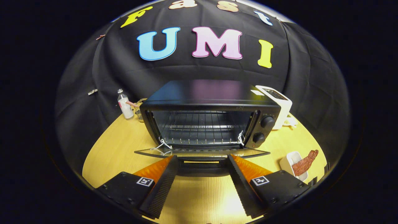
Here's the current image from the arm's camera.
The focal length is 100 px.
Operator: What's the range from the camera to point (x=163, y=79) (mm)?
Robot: 635 mm
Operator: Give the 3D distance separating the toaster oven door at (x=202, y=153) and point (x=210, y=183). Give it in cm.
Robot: 11.1 cm
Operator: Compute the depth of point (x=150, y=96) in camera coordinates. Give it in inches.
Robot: 8.8 in
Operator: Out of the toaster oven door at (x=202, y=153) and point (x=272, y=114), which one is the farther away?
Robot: The toaster oven door at (x=202, y=153)
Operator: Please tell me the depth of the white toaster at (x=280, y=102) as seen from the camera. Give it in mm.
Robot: 302 mm
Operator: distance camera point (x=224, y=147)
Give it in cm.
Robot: 28.9 cm
